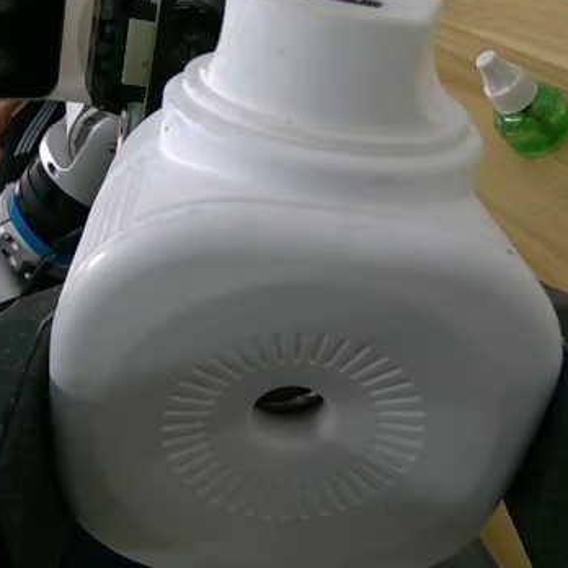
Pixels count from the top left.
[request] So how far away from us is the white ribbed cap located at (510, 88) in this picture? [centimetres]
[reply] Measured from the camera, the white ribbed cap located at (510, 88) is 41.0 cm away.
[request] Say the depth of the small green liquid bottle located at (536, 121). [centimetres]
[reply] The z-distance from the camera to the small green liquid bottle located at (536, 121) is 42.1 cm.
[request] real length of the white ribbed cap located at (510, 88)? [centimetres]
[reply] The object referred to as the white ribbed cap located at (510, 88) is roughly 4.6 cm long.
